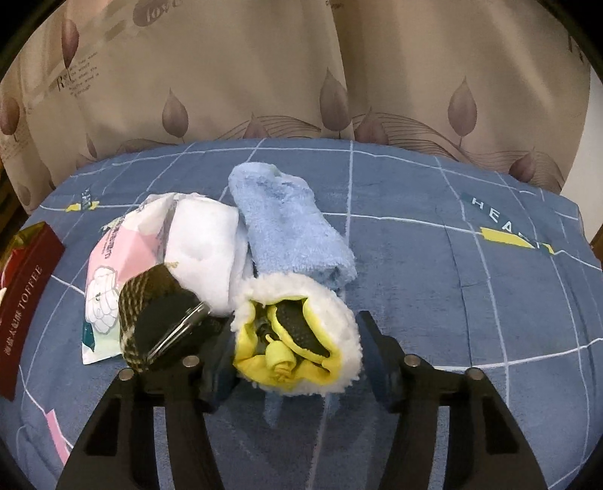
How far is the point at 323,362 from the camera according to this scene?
0.266 feet

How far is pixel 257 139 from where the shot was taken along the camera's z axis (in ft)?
1.00

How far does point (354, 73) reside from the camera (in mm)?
216

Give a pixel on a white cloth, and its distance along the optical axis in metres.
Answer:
[204, 249], 0.131 metres

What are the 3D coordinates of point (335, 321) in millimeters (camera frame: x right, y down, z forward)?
(13, 25, 84)

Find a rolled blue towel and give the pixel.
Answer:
[290, 226]

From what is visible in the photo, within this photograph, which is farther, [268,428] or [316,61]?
[316,61]

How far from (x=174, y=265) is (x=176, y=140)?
0.33 m

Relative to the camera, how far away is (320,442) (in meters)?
0.09

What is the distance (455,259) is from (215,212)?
0.594 ft

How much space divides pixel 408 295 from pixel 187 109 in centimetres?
39.5

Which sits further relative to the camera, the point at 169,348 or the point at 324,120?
the point at 324,120

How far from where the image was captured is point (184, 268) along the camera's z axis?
126 mm

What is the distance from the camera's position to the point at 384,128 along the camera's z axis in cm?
27.2

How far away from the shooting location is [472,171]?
9.88 inches

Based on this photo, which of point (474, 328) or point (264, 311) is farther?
point (474, 328)

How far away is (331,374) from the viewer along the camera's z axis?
0.08m

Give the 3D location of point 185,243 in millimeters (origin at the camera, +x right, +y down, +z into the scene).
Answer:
(-72, -8, 134)

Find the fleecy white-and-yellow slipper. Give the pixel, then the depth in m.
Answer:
(298,336), 0.085 m

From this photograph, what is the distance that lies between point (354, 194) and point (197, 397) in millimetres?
200
